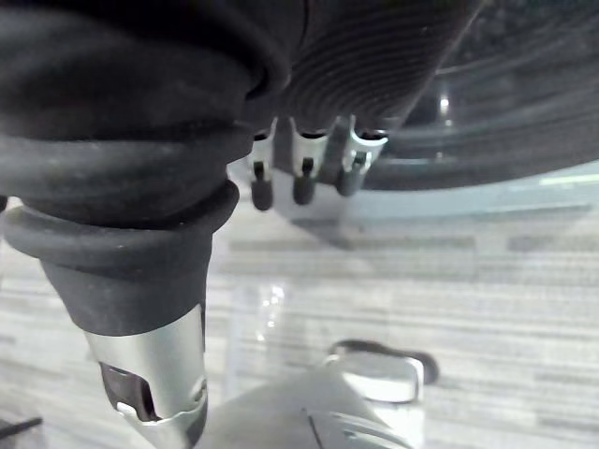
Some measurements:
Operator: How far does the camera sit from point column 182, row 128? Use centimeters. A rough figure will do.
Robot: 6 cm
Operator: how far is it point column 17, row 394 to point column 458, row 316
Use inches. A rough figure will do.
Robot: 50 in
